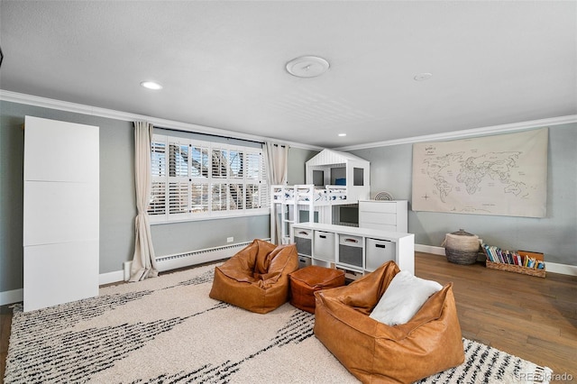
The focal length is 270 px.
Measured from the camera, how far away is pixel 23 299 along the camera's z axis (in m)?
2.81

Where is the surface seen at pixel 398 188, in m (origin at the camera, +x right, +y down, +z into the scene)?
(2.33, -0.07, 5.73)

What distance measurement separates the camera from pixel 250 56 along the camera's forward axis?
6.86 ft

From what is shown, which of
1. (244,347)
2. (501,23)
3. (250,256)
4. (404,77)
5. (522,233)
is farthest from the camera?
(522,233)

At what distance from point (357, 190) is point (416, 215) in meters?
1.26

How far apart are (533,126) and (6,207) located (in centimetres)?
709

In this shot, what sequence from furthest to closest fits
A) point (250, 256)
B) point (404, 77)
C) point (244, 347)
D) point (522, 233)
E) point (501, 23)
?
point (522, 233) > point (250, 256) > point (404, 77) > point (244, 347) > point (501, 23)

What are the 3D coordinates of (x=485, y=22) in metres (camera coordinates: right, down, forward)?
(1.21, -1.04, 1.67)

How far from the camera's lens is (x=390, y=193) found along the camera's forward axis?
5875mm

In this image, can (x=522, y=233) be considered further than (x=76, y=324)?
Yes

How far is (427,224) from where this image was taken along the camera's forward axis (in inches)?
209

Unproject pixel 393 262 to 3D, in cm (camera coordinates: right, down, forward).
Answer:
(97, 66, 251)

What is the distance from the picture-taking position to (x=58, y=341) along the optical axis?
7.34 ft

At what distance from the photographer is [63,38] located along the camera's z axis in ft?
6.10

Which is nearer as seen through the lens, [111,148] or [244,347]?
[244,347]

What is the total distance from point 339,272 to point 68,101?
146 inches

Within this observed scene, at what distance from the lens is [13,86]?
2.76 metres

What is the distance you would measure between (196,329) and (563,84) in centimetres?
417

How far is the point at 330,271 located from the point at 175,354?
159 cm

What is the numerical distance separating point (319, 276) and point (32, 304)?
9.83 ft

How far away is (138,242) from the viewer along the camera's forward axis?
381 cm

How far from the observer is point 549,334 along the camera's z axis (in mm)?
2326
